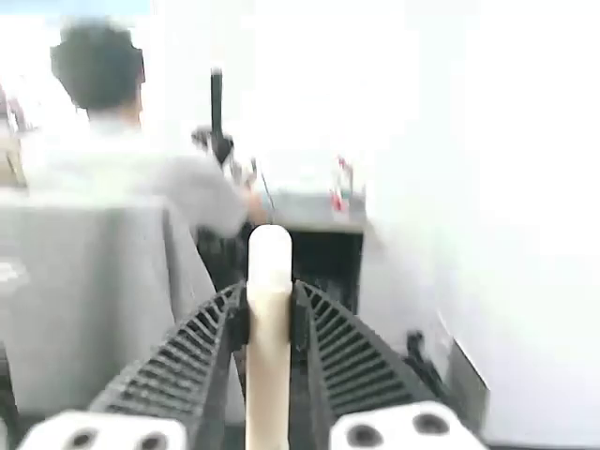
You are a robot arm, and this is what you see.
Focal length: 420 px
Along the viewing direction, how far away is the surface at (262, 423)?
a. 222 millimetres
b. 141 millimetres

b

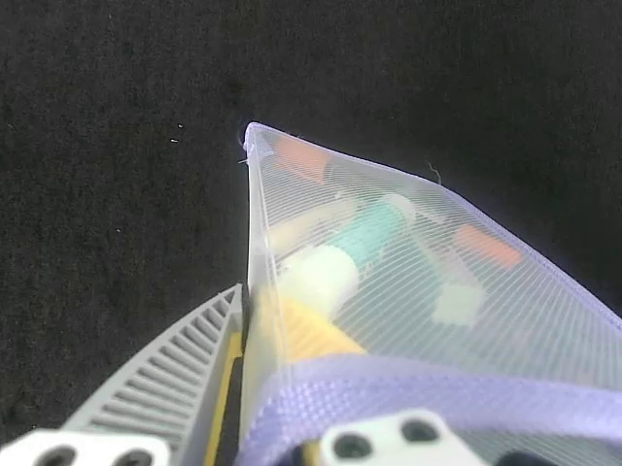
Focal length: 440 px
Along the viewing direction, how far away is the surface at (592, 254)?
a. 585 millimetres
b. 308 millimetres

b

